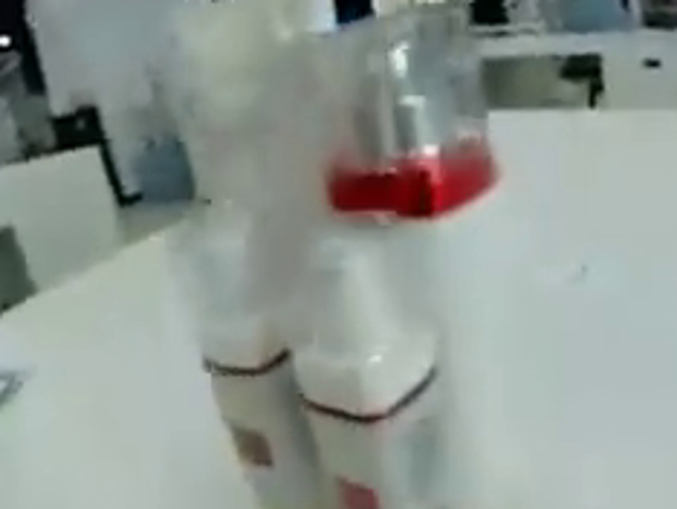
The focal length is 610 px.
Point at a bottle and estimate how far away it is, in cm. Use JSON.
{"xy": [371, 386], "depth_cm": 13.6}
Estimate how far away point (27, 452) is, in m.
0.305
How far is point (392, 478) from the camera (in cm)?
14.6
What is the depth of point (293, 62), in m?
0.155
